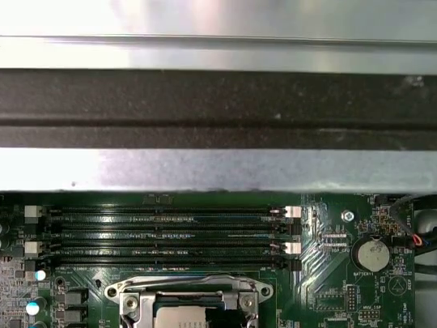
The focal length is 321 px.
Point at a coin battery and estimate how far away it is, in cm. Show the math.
Location: (370, 253)
Edge pixels: (352, 248), (389, 260)
Apparent size = √((389 - 352)² + (260 - 248)²) = 39 px
Actual size ≈ 2.3 cm
Depth = focal length × actual size / apparent size = 321 × 2.3 / 39 = 18.9 cm
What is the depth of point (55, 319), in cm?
19.3
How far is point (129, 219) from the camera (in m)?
0.195
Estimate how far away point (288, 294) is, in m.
0.198
